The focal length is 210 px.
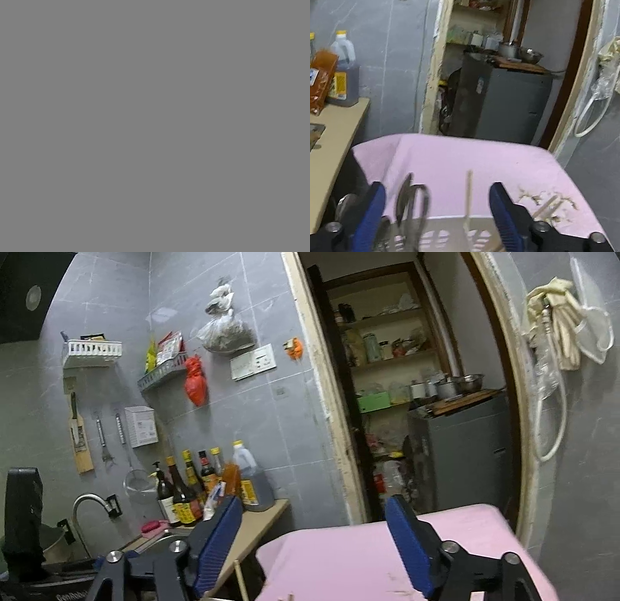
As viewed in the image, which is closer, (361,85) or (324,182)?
(324,182)

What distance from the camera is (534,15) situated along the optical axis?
5.206 feet

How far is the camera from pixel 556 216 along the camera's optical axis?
417 mm

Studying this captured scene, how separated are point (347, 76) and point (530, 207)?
2.092ft

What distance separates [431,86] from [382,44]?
245 millimetres

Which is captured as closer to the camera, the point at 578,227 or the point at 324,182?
the point at 324,182

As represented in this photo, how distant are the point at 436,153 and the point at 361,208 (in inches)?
15.62

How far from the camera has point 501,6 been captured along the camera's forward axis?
6.181 ft

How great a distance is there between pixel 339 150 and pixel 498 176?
392mm

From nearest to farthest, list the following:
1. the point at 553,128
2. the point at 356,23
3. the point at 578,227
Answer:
the point at 578,227, the point at 356,23, the point at 553,128

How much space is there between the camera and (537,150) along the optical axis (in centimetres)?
63.6

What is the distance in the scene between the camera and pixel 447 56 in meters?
2.01

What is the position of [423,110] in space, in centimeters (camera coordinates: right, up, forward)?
(-16.1, 6.1, 80.3)

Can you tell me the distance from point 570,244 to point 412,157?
404mm

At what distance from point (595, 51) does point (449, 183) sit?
92.6 centimetres

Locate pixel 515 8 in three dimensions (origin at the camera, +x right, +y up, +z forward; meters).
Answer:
(0.531, 1.159, 1.778)

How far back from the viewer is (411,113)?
2.600 ft

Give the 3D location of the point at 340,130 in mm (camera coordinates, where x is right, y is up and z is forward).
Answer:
(-337, -10, 494)

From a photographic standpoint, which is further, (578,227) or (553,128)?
(553,128)

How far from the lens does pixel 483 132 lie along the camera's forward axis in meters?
1.36

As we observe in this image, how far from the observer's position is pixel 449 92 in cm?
184.5

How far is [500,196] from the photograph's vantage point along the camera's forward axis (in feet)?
0.32

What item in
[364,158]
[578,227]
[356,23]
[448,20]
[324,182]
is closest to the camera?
[324,182]
